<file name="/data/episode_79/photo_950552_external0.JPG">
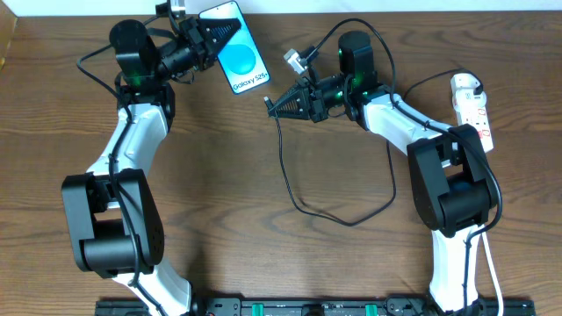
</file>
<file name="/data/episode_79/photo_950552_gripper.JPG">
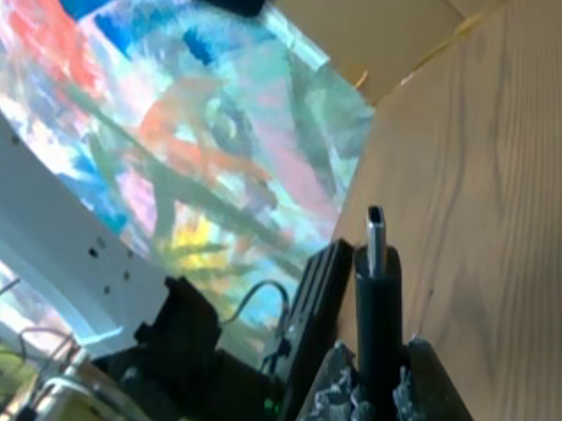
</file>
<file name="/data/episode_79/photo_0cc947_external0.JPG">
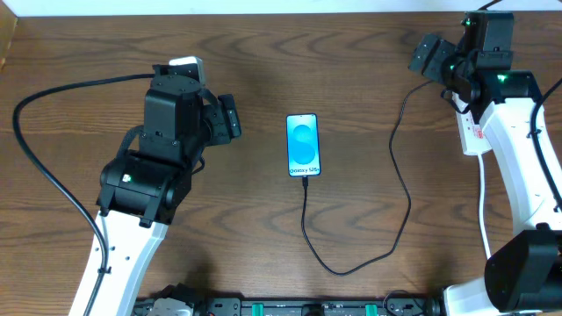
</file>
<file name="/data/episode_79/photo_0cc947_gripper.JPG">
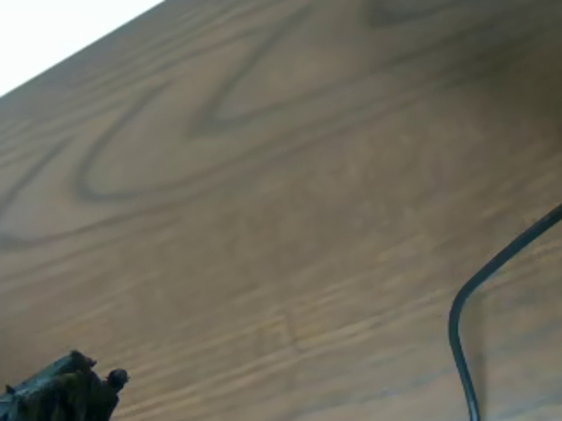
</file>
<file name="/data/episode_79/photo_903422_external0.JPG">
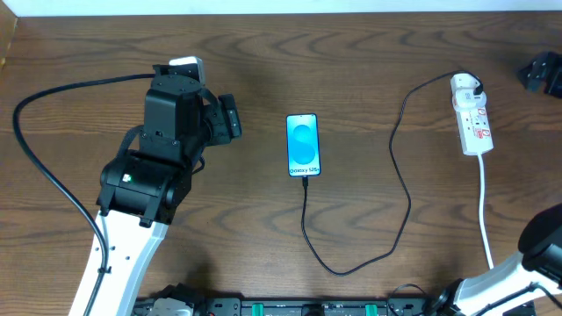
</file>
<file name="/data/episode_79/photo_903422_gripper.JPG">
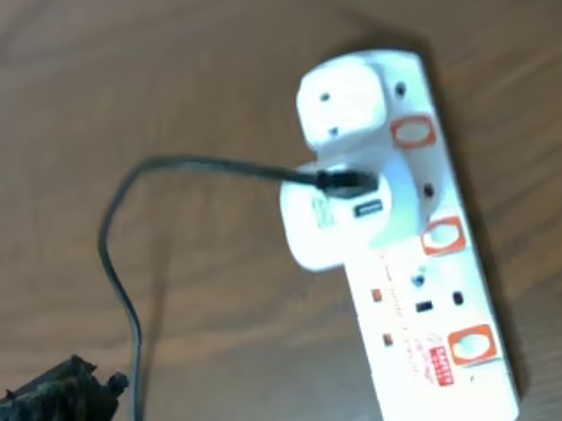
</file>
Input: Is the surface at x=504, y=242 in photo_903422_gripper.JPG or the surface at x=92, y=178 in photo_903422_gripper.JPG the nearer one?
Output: The surface at x=504, y=242 in photo_903422_gripper.JPG.
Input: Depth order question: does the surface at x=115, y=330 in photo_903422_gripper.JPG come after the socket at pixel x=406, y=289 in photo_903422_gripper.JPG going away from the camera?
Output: Yes.
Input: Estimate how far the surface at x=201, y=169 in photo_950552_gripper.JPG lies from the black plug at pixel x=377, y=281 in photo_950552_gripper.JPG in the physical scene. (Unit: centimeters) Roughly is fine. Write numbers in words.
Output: One hundred eleven centimetres.
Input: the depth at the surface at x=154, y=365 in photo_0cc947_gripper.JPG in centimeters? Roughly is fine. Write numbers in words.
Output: Thirty-seven centimetres.
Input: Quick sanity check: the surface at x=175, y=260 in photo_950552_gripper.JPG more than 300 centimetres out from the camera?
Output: No.
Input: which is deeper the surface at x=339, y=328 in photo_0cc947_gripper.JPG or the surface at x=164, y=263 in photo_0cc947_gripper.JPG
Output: The surface at x=164, y=263 in photo_0cc947_gripper.JPG.
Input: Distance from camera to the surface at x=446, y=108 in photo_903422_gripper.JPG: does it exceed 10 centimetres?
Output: Yes.
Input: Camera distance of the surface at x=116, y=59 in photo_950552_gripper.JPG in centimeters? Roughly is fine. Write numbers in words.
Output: One hundred five centimetres.
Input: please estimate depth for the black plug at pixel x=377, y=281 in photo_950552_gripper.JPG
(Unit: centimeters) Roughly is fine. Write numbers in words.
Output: Nine centimetres.
